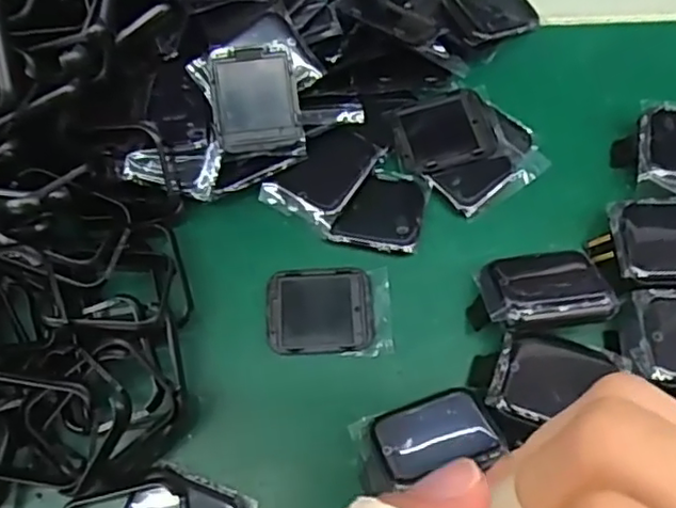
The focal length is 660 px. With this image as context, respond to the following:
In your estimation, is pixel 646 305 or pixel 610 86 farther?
pixel 610 86

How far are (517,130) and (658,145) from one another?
5.5 centimetres

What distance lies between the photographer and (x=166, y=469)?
0.757 ft

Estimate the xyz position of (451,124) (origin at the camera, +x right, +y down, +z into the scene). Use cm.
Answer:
(4.7, -5.4, 27.3)

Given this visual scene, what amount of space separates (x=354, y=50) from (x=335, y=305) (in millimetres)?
105

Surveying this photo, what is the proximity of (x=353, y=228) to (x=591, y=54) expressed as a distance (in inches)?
5.50

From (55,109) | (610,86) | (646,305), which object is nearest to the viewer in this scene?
(646,305)

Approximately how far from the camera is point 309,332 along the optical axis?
0.25 m

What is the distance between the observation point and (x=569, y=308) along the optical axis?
22.6cm

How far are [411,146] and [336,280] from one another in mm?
64

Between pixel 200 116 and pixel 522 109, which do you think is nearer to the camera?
pixel 200 116

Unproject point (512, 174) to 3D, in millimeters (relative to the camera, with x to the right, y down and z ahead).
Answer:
(71, -32, 268)

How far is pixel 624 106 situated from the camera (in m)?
0.29

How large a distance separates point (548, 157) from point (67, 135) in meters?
0.19

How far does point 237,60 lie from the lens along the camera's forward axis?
0.25 metres

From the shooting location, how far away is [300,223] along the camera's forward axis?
265 mm

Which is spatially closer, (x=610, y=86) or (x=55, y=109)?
(x=55, y=109)

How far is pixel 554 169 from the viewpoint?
27.1cm

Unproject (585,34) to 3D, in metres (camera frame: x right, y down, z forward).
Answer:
(0.113, -0.100, 0.300)

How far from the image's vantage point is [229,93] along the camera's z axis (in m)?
0.25

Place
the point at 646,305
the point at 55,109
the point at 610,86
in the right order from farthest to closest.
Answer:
the point at 610,86 → the point at 55,109 → the point at 646,305

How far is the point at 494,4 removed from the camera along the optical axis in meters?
0.30
